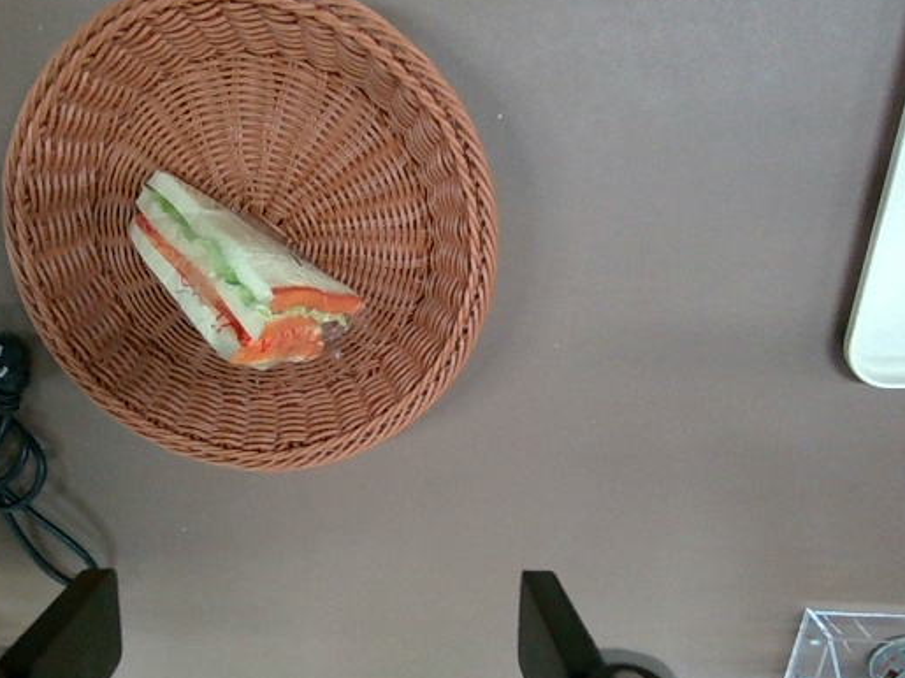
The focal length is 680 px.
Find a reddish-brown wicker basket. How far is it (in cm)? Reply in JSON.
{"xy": [336, 90], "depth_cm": 40.3}
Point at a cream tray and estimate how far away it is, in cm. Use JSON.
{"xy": [897, 283], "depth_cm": 43.0}
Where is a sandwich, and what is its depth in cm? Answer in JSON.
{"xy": [238, 273], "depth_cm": 35.7}
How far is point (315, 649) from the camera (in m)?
0.578
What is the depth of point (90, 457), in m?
0.520
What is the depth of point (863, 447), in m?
0.481
